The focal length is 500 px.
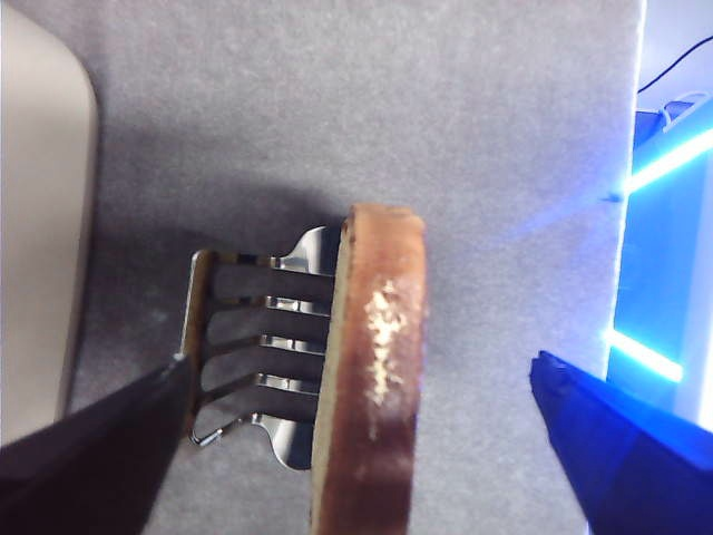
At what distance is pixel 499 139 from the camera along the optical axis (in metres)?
0.235

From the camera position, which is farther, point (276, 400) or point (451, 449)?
point (276, 400)

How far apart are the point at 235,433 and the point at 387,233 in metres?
0.186

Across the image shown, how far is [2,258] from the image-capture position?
0.188 meters

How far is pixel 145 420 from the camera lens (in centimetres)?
9.2

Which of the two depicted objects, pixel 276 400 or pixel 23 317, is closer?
pixel 23 317

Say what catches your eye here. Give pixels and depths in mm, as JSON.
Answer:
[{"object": "crust", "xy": [379, 356], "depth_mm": 93}, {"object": "rack", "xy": [255, 347], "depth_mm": 246}]

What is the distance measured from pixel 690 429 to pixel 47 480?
0.097m

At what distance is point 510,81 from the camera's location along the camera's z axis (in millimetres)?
234

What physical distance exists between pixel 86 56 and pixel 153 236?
0.096 meters

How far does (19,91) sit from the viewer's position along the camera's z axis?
0.622ft

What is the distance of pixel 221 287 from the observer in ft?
0.814

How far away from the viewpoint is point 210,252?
0.810ft

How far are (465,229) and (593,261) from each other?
0.199 ft

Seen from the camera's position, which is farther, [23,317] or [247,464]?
[23,317]

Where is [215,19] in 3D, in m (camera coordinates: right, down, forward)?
(-0.072, -0.121, 0.247)

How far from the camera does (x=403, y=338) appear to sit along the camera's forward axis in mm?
95

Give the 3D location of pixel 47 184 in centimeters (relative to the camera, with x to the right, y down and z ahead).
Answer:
(-13.0, -3.4, 20.8)
